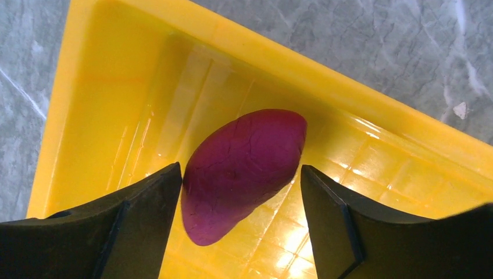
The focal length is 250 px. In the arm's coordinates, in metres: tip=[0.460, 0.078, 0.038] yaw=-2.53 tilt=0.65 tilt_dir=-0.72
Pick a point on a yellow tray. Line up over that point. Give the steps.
Yellow tray: at (167, 70)
Spot straight below the gripper: (241, 170)
Gap right in the image ≈ -0.055 m
Gap up in the image ≈ 0.058 m
Image right, in the arm's axes = (cos(yaw), sin(yaw)) = (cos(-2.53), sin(-2.53)) = (-0.819, -0.574)
Image up, in the arm's axes = (-sin(yaw), cos(yaw)) = (0.574, -0.819)
Move = gap right × image right + gap up × image up = -0.055 × (-0.819, -0.574) + 0.058 × (0.574, -0.819) = (0.078, -0.016) m
Target = tip + move = (0.460, 0.078) + (0.078, -0.016) = (0.538, 0.062) m
Length of the move = √(0.078² + (-0.016)²) = 0.080 m
Lined up to begin with (within 0.02 m)? 0.080 ≥ 0.02, so no
